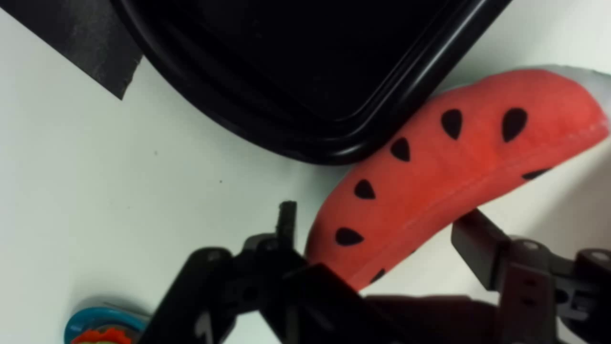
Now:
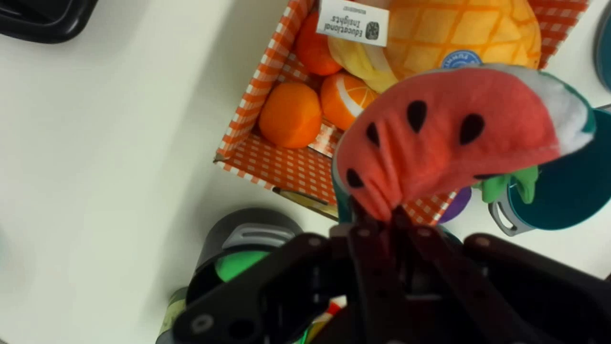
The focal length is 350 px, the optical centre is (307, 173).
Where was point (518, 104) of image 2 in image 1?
moved
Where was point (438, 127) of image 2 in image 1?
moved
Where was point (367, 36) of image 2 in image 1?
out of view
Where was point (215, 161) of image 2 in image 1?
out of view
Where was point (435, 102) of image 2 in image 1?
moved
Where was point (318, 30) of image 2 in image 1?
out of view
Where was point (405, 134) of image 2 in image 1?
moved
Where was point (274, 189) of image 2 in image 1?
out of view
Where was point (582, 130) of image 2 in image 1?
moved
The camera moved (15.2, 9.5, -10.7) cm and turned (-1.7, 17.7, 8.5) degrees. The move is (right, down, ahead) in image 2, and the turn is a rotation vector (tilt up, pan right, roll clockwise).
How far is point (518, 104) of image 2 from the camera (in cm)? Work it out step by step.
Same point in image 1: it moved, so can't triangulate
Estimated depth ≈ 12.7 cm
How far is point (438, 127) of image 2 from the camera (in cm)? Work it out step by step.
Same point in image 1: it moved, so can't triangulate
Estimated depth ≈ 14.0 cm
